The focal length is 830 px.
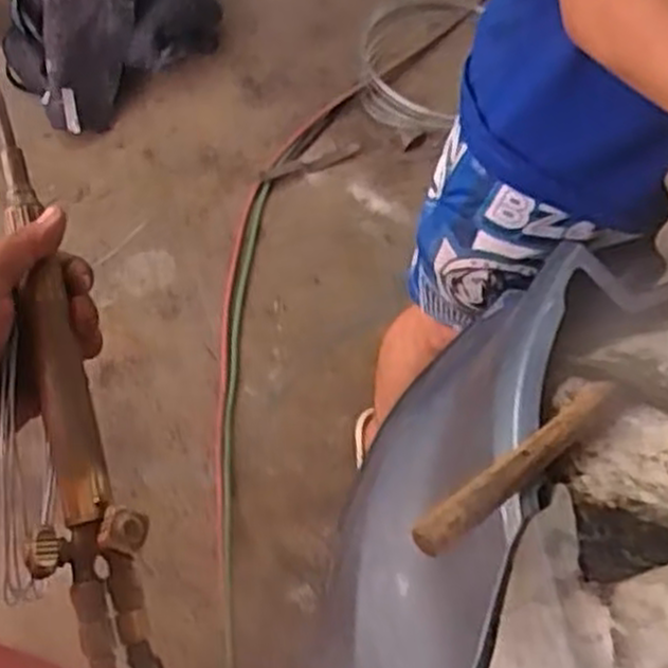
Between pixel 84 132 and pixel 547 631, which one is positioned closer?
pixel 547 631

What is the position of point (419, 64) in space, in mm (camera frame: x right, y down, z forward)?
(204, -656, 2020)

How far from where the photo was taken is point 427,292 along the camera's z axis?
1177 millimetres

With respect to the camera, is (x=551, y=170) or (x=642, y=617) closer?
(x=642, y=617)

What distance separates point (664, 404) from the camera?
2.181 ft

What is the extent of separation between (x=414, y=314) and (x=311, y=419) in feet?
1.203

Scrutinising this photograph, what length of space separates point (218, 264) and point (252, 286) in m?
0.085

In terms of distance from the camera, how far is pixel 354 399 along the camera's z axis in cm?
161.4

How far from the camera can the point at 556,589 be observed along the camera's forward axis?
577mm

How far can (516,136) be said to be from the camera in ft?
3.124

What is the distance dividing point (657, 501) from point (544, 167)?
44.8 centimetres

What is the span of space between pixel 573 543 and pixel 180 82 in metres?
1.531

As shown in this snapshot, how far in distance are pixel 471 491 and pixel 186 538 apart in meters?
1.000

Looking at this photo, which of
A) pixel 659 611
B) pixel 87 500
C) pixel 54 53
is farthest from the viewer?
pixel 54 53

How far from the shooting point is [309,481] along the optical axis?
5.121ft

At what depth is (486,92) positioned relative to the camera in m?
0.971

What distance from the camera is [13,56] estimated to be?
67.04 inches

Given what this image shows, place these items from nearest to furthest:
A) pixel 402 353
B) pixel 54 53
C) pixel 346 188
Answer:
pixel 402 353 → pixel 54 53 → pixel 346 188

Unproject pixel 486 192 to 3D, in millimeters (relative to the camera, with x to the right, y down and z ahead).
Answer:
(182, -174, 1033)

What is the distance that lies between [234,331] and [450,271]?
0.684 metres

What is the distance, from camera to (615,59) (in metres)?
0.675

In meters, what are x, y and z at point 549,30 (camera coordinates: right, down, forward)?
(0.213, -0.304, 0.846)

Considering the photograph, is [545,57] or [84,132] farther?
[84,132]
